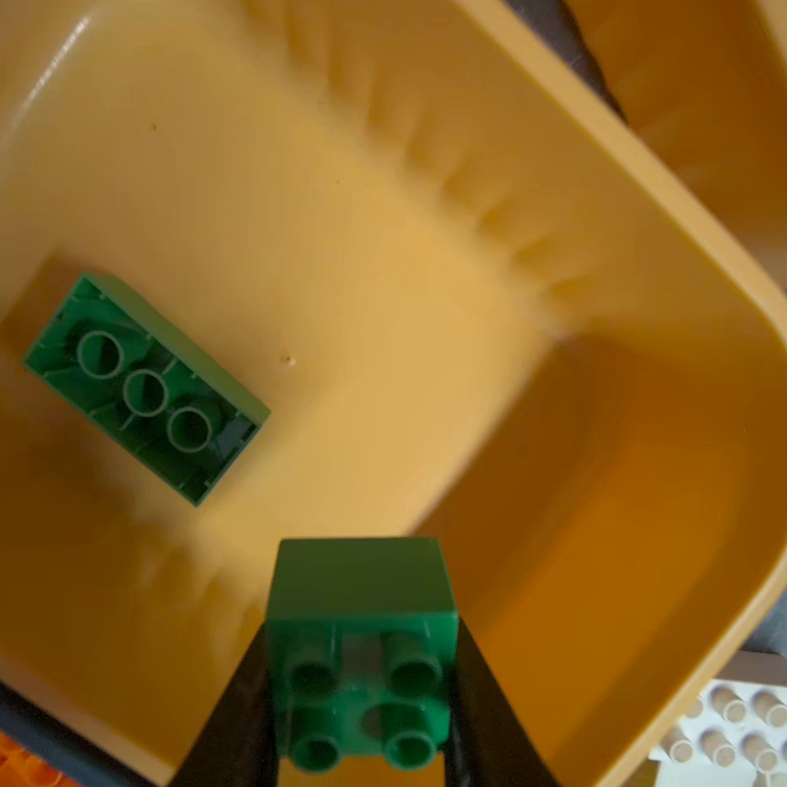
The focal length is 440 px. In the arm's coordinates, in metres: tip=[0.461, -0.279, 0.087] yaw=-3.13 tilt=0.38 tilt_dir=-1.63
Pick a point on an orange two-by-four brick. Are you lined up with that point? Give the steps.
Orange two-by-four brick: pixel (3, 763)
Where the gripper would land: (359, 640)
Offset right in the image ≈ -0.124 m
Offset up in the image ≈ -0.077 m
Image right, in the arm's axes = (cos(yaw), sin(yaw)) = (cos(-3.13), sin(-3.13)) = (-1.000, -0.012)
Image up, in the arm's axes = (-sin(yaw), cos(yaw)) = (0.012, -1.000)
Move = offset right * image right + offset up * image up = -0.124 * (-1.000, -0.012) + (-0.077) * (0.012, -1.000) = (0.123, 0.078) m
Target = tip + move = (0.461, -0.279) + (0.123, 0.078) = (0.584, -0.201) m
Distance to move = sqrt(0.123^2 + 0.078^2) = 0.146 m
Lined up (within 0.02 m)? 0.146 >= 0.02, so no
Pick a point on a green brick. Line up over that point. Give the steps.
Green brick: pixel (112, 356)
Where the gripper would land: (359, 640)
Offset right in the image ≈ -0.072 m
Offset up in the image ≈ 0.057 m
Image right, in the arm's axes = (cos(yaw), sin(yaw)) = (cos(-3.13), sin(-3.13)) = (-1.000, -0.012)
Image up, in the arm's axes = (-sin(yaw), cos(yaw)) = (0.012, -1.000)
Move = offset right * image right + offset up * image up = -0.072 * (-1.000, -0.012) + 0.057 * (0.012, -1.000) = (0.073, -0.056) m
Target = tip + move = (0.461, -0.279) + (0.073, -0.056) = (0.534, -0.335) m
Distance to move = sqrt(0.073^2 + (-0.056)^2) = 0.092 m
Lined up already (within 0.02 m)? 0.092 >= 0.02, so no
